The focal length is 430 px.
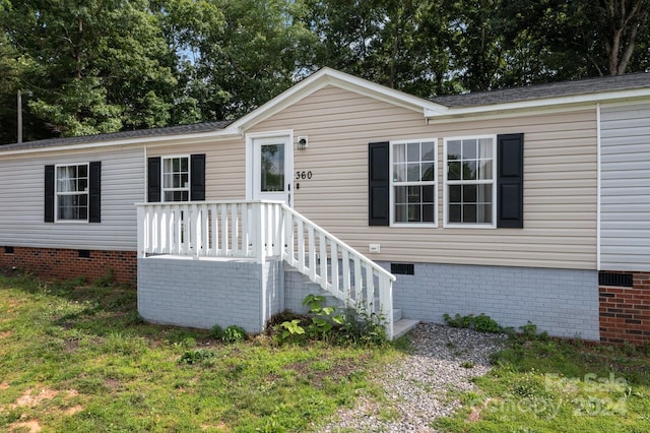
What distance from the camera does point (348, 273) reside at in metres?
5.39

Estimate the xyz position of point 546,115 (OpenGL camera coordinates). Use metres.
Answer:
(2.91, 1.33, -5.68)

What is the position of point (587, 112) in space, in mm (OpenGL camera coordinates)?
(3302, 1310, -5438)

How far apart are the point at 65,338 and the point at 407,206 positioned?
495 cm

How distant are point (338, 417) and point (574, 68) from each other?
1721 cm

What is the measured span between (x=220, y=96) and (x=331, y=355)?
55.7 feet

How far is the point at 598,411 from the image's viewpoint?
3523 millimetres

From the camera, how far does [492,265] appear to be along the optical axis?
5.96m

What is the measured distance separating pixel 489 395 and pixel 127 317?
505 centimetres

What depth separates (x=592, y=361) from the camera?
469 cm

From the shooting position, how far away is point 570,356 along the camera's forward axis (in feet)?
15.9

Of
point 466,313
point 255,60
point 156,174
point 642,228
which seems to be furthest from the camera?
point 255,60

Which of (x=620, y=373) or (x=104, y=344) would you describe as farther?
(x=104, y=344)

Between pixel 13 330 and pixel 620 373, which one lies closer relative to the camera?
pixel 620 373

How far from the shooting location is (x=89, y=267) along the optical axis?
9156 mm

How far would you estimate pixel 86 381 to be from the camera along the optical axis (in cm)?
421

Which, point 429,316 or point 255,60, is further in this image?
point 255,60

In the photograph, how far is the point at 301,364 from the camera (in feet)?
14.6

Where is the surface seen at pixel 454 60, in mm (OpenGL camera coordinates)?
(5645, 6796, -18844)

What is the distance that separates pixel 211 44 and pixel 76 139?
1265cm

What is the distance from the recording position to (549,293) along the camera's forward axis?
567 cm

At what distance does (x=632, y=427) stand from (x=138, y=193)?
27.5ft

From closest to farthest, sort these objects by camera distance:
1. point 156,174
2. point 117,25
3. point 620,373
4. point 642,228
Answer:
point 620,373
point 642,228
point 156,174
point 117,25
